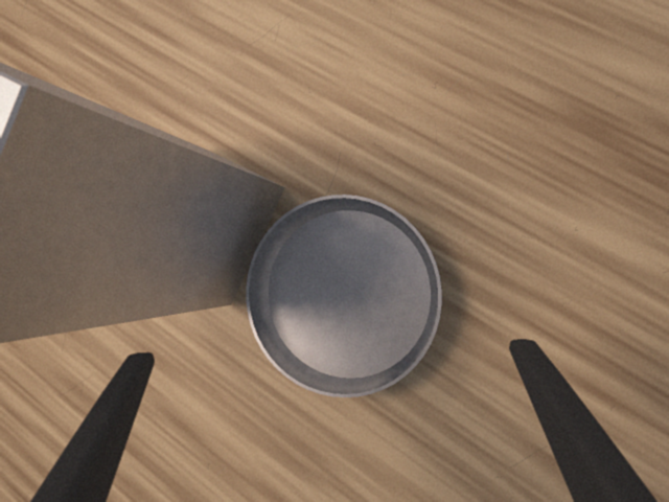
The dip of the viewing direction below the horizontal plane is 74°.
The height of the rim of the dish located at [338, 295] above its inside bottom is 0.012 m.
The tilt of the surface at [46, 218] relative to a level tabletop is 90°.
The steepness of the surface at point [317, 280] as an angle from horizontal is 0°.
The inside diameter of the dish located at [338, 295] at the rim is 0.082 m.
